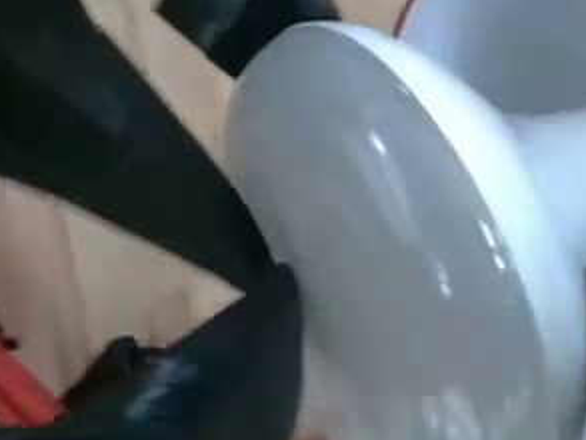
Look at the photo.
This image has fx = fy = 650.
Behind the surface at (239, 419), at a greater camera distance, sits the surface at (303, 89), by 2 cm.
Behind the surface at (421, 279), at a greater camera distance, sits the surface at (15, 149), by 3 cm.
The distance between the camera and the surface at (475, 167) comes out to 8 cm.
From the lens, the surface at (469, 231) is about 8 cm away.
The straight-line distance between the surface at (15, 149) and the surface at (375, 175) is 6 cm.
The surface at (375, 175) has a depth from the camera of 9 cm.
